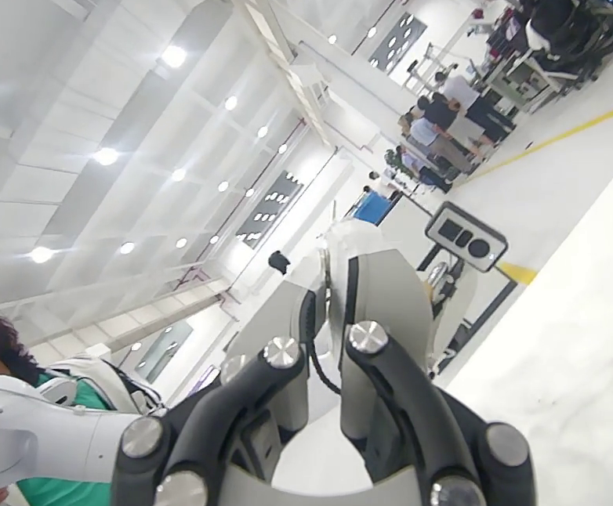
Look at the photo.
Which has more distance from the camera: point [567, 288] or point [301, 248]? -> point [301, 248]
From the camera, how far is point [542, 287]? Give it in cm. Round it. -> 55
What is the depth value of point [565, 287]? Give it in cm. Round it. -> 49
